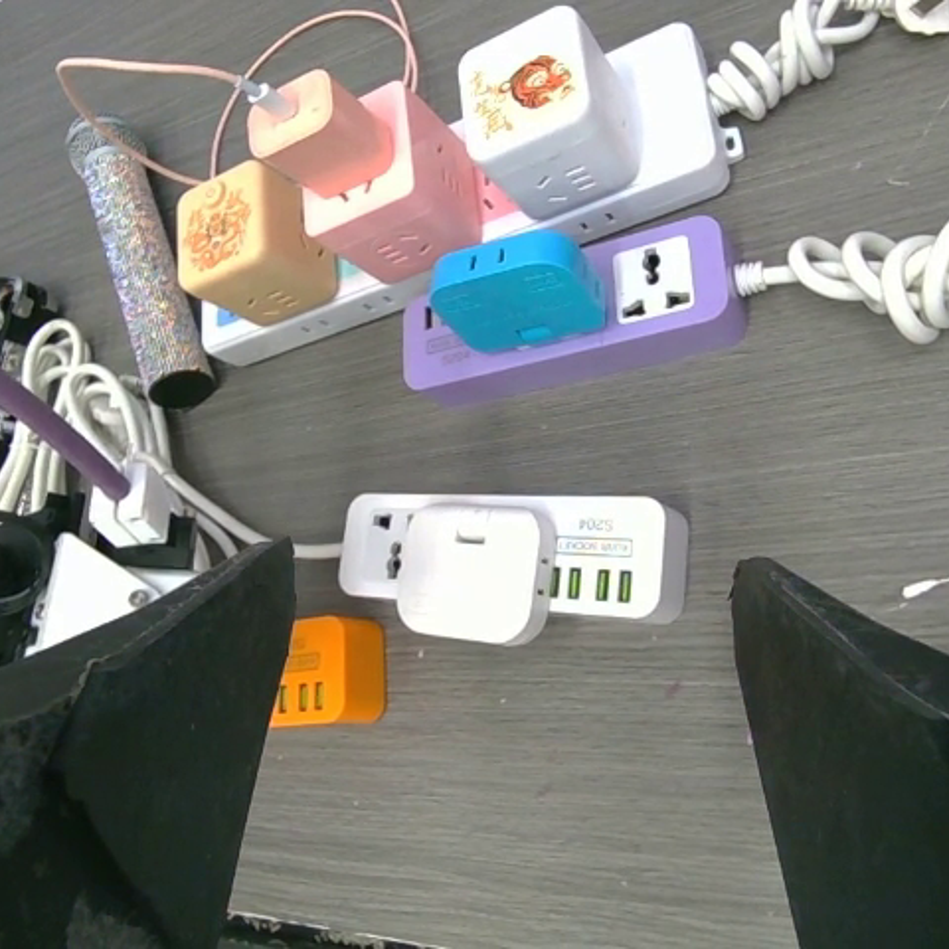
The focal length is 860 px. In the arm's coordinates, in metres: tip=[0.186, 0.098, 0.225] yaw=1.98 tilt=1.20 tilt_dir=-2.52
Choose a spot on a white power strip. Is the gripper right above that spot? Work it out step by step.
White power strip: at (692, 149)
Spot straight below the gripper: (780, 648)
Offset right in the image: about -0.015 m
Offset up in the image: about 0.209 m
Image right, in the arm's axes = (cos(yaw), sin(yaw)) = (cos(1.98), sin(1.98)) = (-0.398, 0.917)
Image up, in the arm's axes = (-sin(yaw), cos(yaw)) = (-0.917, -0.398)
Move = offset right * image right + offset up * image up = -0.015 * (-0.398, 0.917) + 0.209 * (-0.917, -0.398) = (-0.186, -0.097) m
Goal = tip + move = (0.186, 0.098) + (-0.186, -0.097) = (0.000, 0.001) m
Length of the move = sqrt((-0.186)^2 + (-0.097)^2) = 0.210 m
Lined up (within 0.02 m)? 0.210 >= 0.02, so no
